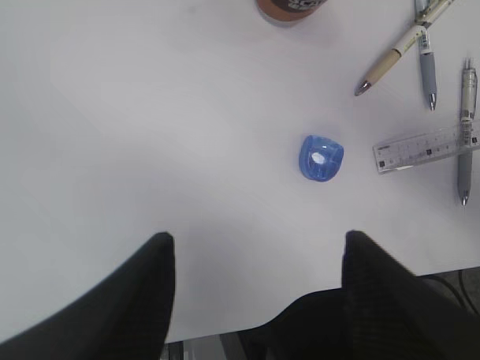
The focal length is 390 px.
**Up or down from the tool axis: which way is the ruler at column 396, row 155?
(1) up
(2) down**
(2) down

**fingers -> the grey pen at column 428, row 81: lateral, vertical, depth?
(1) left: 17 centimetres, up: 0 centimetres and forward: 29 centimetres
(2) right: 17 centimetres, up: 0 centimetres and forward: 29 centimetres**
(2) right: 17 centimetres, up: 0 centimetres and forward: 29 centimetres

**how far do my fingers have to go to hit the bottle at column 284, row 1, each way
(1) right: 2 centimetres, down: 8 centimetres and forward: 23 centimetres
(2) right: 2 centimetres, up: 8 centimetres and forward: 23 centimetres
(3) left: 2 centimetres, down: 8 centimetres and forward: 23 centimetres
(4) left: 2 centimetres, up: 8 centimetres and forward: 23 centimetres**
(2) right: 2 centimetres, up: 8 centimetres and forward: 23 centimetres

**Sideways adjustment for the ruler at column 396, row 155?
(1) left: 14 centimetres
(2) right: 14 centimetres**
(2) right: 14 centimetres

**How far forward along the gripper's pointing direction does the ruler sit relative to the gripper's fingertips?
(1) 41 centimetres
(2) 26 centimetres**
(2) 26 centimetres

